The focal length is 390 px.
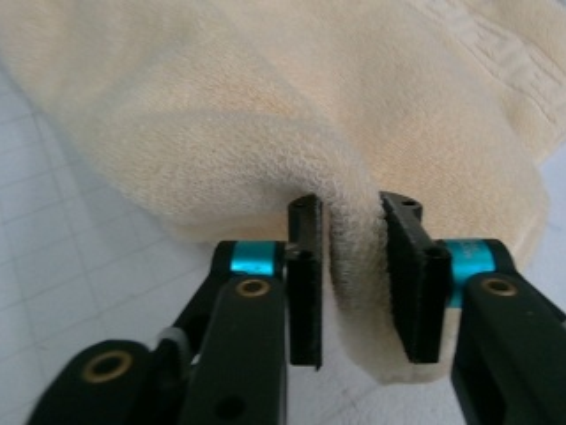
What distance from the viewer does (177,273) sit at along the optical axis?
6.56 inches

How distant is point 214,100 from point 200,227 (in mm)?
47

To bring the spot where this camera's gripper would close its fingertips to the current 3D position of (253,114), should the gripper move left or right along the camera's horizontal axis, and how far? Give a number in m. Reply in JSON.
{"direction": "left", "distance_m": 0.026}

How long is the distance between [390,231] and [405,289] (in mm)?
19

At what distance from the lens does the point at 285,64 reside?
0.179 m

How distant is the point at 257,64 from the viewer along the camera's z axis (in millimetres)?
144

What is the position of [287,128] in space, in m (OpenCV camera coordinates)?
(0.001, -0.024, 0.109)

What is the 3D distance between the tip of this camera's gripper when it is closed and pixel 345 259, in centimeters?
0.9

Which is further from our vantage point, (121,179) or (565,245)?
(565,245)

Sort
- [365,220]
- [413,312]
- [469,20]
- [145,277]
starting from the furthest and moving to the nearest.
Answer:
[469,20] → [145,277] → [365,220] → [413,312]

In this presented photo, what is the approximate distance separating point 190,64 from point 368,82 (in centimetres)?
7.9

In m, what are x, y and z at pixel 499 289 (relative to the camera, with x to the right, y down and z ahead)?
(0.040, 0.014, 0.068)

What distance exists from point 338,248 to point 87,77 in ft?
0.523

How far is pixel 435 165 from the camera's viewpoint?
146 mm

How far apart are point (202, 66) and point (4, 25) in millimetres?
140

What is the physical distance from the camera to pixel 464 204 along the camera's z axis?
13.7 centimetres

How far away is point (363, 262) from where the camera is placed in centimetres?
10.3

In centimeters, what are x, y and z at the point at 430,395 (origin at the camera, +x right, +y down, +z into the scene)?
(5.8, 7.2, 14.7)

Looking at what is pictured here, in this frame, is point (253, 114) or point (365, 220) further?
point (253, 114)

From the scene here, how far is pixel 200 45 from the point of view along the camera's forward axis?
156 millimetres

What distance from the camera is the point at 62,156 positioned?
194 mm

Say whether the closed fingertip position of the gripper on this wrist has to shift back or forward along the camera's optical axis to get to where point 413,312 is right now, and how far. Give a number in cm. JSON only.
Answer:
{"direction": "back", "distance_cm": 3.3}

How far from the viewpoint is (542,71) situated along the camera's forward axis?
24.4 cm

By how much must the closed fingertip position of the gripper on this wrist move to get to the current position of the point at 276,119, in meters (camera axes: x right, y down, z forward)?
(-0.019, -0.035, 0.006)

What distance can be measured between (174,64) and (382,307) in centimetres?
11.8

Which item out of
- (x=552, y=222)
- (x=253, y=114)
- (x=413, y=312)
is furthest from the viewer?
(x=552, y=222)
